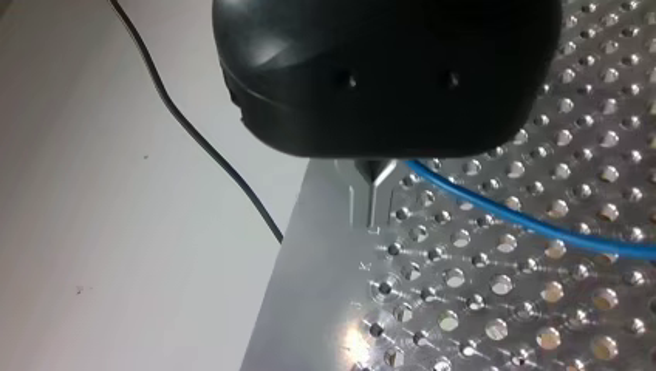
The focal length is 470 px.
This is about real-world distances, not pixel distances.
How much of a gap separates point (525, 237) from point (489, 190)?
0.029 metres

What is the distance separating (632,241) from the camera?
20.1 cm

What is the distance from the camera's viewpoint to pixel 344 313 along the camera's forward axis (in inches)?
8.87

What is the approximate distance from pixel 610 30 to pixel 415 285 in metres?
0.177

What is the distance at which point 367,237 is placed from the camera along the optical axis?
0.790 ft

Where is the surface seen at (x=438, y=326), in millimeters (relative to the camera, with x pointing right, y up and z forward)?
(47, -56, 209)

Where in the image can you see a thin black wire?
(208, 147)

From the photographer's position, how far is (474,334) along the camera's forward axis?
0.202 meters

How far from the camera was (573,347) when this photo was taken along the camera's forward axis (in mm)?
189

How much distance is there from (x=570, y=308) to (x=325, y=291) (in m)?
0.109

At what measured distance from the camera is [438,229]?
23.2 centimetres

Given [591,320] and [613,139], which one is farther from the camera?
[613,139]

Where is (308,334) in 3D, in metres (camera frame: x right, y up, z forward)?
(-0.012, -0.065, 0.226)

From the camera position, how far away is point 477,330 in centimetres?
20.3

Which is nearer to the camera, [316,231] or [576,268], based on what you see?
[576,268]

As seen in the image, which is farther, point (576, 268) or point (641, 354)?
point (576, 268)

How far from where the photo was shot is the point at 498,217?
8.77 inches
